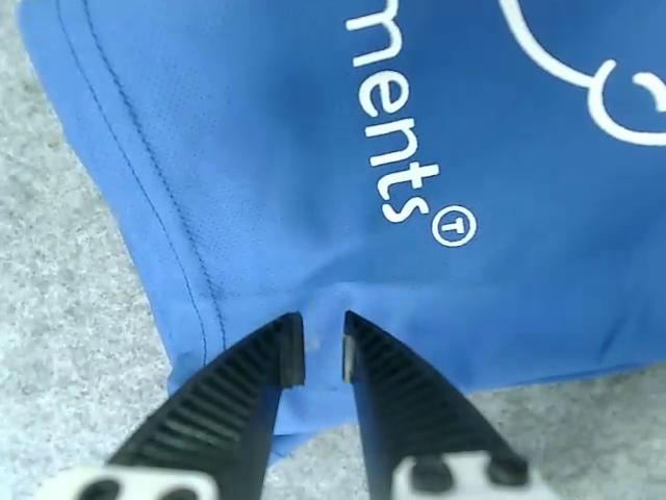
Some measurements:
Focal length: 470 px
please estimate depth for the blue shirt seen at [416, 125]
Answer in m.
0.124 metres
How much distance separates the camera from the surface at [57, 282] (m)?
0.143 metres
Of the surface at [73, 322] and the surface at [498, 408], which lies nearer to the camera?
the surface at [73, 322]
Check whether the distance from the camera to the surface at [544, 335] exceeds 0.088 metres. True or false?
true
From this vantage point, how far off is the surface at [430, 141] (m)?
0.126 metres
